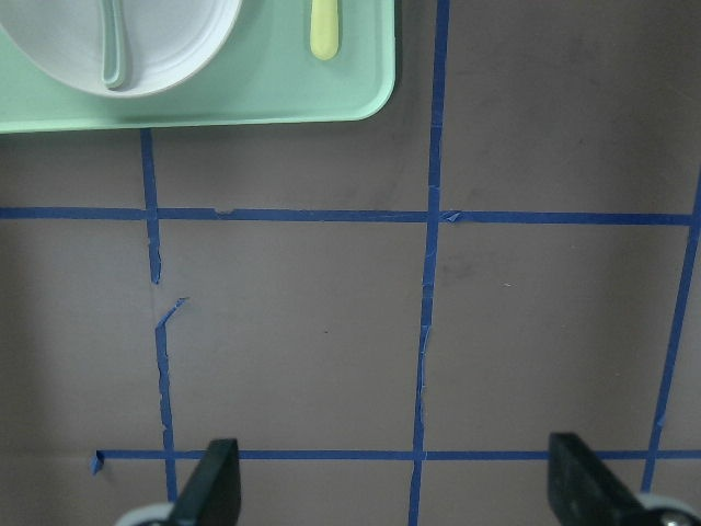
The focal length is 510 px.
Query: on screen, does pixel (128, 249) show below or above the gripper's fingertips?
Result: Above.
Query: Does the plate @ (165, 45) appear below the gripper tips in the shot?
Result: No.
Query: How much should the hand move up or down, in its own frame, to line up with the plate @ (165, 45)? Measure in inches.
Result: up by 8.0
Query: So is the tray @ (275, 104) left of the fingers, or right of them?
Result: left
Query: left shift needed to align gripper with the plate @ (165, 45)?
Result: Yes.
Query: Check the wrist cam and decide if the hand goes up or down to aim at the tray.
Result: up
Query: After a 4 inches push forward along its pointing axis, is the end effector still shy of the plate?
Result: Yes.
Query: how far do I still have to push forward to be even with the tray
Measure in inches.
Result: 10.6
